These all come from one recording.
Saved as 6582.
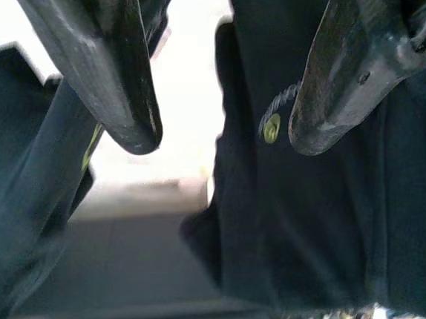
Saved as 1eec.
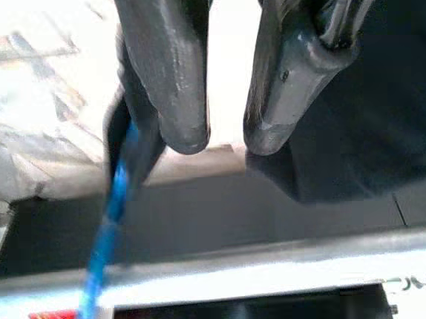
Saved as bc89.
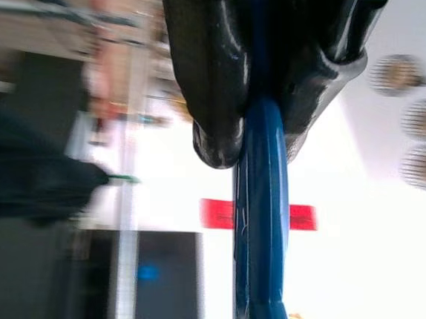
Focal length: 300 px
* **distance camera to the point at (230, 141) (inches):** 3
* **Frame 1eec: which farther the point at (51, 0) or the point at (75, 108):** point at (75, 108)
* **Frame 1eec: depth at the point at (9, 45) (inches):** 38
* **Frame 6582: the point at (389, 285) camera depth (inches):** 5
